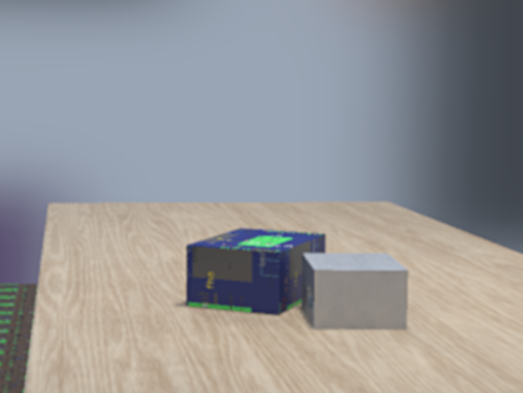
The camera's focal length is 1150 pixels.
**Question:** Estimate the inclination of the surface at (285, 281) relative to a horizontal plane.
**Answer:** 90°

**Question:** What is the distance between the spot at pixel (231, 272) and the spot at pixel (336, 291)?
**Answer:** 96 mm

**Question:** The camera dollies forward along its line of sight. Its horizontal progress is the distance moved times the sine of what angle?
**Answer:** 84°

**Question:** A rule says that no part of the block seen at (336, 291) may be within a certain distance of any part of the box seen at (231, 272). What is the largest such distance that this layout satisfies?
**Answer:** 5 mm

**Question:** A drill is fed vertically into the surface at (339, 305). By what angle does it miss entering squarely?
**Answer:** 90°

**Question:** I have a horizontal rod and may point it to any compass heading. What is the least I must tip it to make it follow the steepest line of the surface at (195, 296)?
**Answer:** 90°

